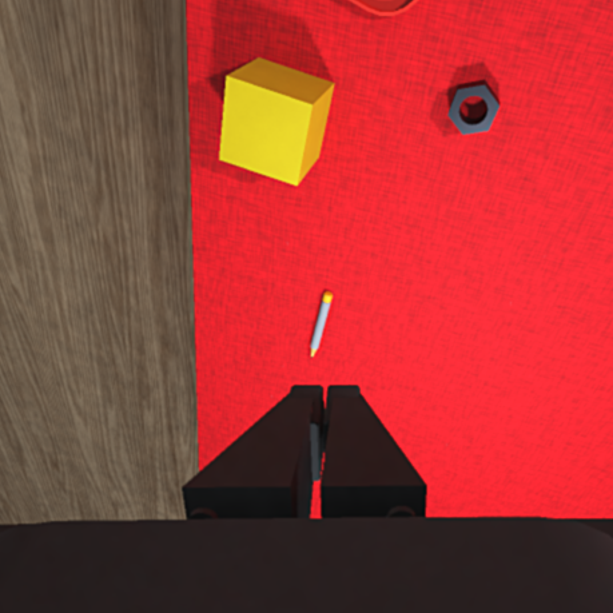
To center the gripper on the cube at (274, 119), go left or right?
left
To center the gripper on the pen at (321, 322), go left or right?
left
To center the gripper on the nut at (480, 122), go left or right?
right
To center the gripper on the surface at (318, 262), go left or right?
left
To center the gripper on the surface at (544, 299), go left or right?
right
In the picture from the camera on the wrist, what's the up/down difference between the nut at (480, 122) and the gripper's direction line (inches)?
2.9 up
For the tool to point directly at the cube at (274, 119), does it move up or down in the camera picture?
up
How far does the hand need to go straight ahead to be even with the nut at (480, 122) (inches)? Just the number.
10.6
